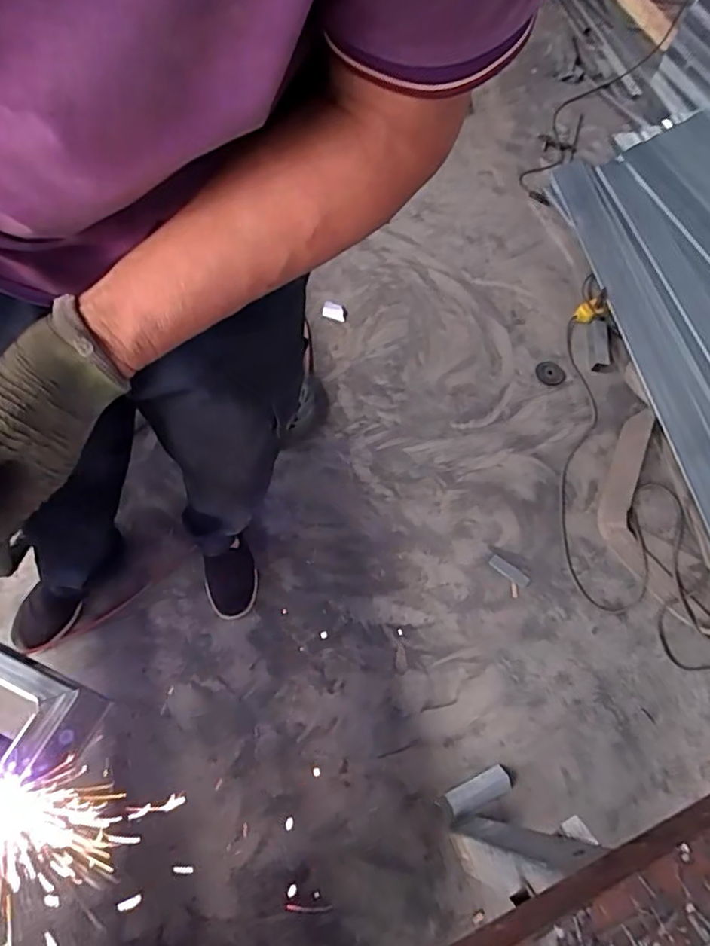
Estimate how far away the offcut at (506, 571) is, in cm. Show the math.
Edge pixels: (490, 556), (527, 586)
True size ~ 11.3 cm
Size in pixels = sqrt((527 - 490)**2 + (586 - 556)**2) = 48 px
Focal length ~ 580 px
Depth = focal length * true size / size in pixels = 580 * 11.3 / 48 = 136.5 cm
